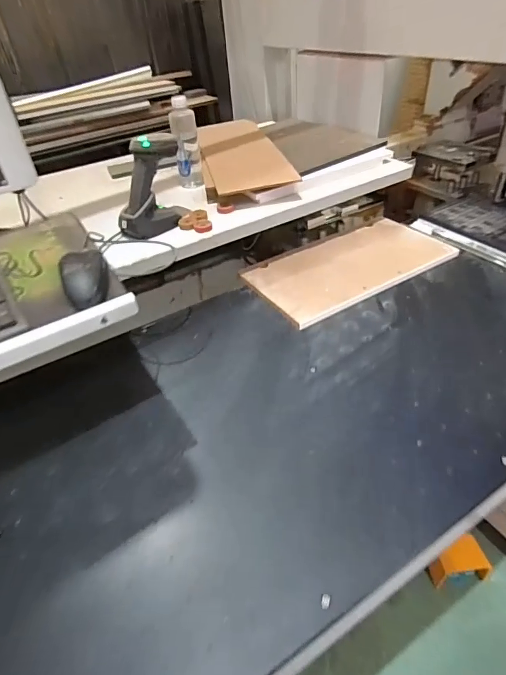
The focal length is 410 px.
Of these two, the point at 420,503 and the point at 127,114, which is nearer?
the point at 420,503

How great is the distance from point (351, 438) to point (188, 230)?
0.500 m

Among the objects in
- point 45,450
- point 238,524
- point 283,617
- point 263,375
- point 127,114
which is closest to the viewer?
point 283,617

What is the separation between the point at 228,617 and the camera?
16.50 inches

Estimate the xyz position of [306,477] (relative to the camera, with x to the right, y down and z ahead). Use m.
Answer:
(0.069, 0.182, 0.532)

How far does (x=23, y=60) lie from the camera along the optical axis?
1730mm

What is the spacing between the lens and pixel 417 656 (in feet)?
3.601

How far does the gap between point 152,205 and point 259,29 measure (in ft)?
3.031

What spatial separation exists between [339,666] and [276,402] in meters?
0.891

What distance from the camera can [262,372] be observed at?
0.684 meters

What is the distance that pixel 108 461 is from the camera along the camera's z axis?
0.570 metres

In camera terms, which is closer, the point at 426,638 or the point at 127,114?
the point at 426,638

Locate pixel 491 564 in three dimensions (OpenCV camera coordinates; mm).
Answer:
(697, 663, 1200)

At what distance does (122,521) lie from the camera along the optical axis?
505 mm

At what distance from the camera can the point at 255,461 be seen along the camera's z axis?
0.559 m

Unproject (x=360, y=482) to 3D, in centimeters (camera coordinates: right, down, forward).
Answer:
(13.7, 18.4, 52.0)

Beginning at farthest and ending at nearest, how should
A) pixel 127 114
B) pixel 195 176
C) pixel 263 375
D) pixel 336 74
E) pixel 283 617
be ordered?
pixel 127 114, pixel 336 74, pixel 195 176, pixel 263 375, pixel 283 617

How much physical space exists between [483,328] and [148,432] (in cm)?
59.2

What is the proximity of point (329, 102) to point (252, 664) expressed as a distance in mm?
1247

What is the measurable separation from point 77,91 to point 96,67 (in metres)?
0.231

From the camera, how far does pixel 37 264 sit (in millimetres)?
590

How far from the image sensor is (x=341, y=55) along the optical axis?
1.053 m

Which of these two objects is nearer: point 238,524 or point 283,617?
point 283,617
